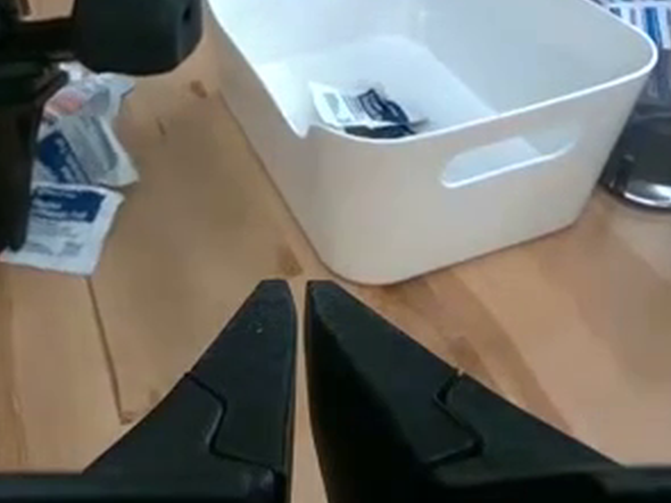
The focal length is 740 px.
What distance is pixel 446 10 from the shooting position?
1.311 ft

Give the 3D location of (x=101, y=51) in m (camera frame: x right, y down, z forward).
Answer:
(-0.084, -0.072, 0.253)

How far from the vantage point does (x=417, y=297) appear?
11.99 inches

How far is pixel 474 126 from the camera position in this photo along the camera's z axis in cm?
25.2

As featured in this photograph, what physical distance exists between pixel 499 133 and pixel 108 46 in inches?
5.51

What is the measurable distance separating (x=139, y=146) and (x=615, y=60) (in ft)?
0.730

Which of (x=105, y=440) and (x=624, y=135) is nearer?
(x=105, y=440)

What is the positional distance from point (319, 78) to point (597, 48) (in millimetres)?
156

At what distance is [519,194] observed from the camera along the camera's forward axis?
293 millimetres

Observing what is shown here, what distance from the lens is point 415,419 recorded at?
0.070 metres

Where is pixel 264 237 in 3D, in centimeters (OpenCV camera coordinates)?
(-3.2, -0.6, 32.6)

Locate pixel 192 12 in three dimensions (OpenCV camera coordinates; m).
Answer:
(-0.053, -0.088, 0.263)

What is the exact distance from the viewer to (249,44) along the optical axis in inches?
15.92

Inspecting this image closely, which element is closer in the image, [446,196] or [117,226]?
[446,196]

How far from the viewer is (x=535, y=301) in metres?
0.304

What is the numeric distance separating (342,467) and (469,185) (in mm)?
200

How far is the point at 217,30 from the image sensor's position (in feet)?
1.138

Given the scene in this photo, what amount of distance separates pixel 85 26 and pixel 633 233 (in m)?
0.240

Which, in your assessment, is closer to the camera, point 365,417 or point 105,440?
point 365,417

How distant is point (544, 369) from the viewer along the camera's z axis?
282mm

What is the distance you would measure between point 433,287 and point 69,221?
0.530 feet

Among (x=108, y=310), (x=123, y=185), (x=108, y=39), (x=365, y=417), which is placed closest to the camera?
(x=365, y=417)

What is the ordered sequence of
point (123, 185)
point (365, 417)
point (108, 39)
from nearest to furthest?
1. point (365, 417)
2. point (108, 39)
3. point (123, 185)
